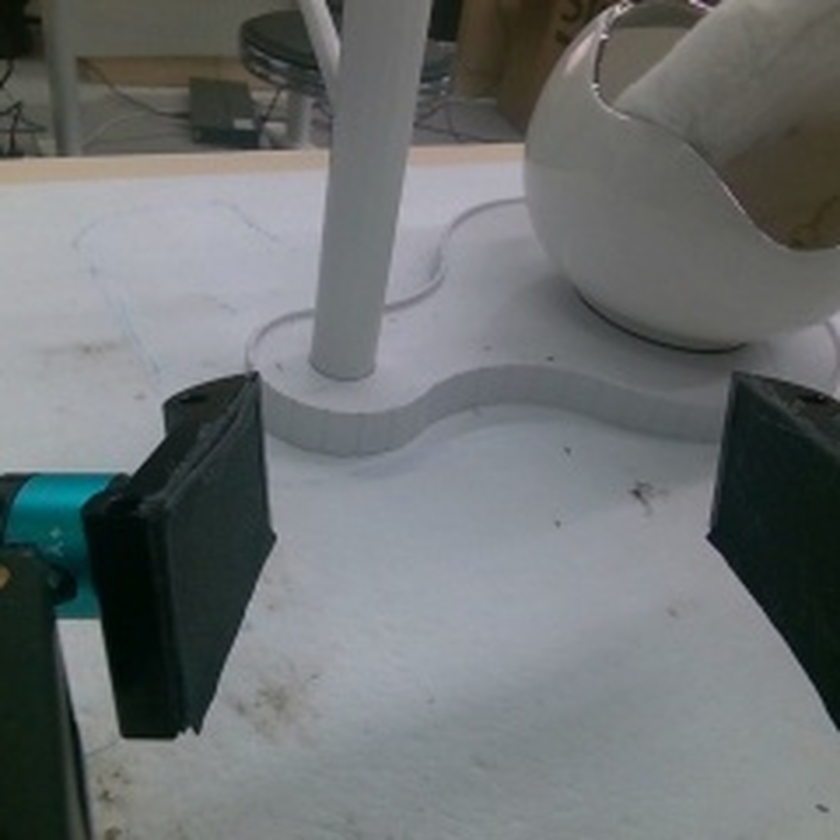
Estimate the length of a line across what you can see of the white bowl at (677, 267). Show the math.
Physical span ≈ 12.3 cm
Edge pixels: (550, 77), (834, 310)
Span in the image = √((834 - 550)² + (310 - 77)²) = 367 px
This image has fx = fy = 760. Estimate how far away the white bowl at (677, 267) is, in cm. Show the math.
Depth = focal length × physical span / span in the image = 760 × 12.3 / 367 = 25.5 cm
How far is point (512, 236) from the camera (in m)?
0.339
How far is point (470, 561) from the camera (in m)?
0.200
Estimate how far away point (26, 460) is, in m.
0.198
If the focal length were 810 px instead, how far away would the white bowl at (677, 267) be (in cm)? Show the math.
Depth = focal length × physical span / span in the image = 810 × 12.3 / 367 = 27.1 cm
